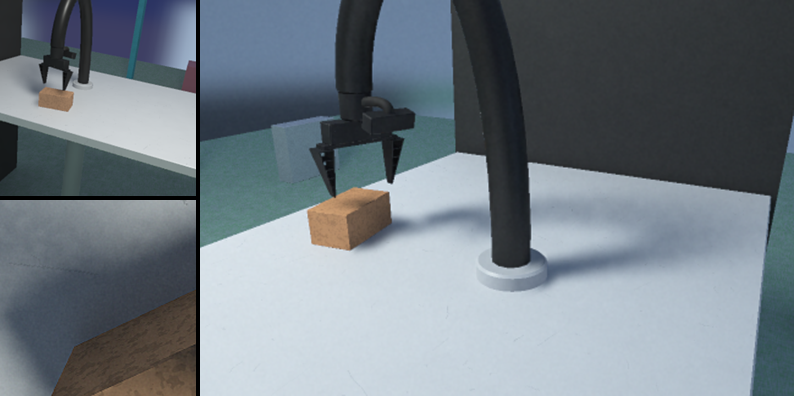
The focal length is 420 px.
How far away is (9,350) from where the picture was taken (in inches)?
7.09

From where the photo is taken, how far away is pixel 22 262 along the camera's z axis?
0.169m

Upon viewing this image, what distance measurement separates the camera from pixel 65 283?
17.0 centimetres

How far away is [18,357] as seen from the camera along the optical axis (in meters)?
0.180

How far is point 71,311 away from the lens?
172mm

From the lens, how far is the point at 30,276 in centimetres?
17.1

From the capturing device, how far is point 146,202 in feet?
0.516

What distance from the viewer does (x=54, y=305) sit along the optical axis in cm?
17.3
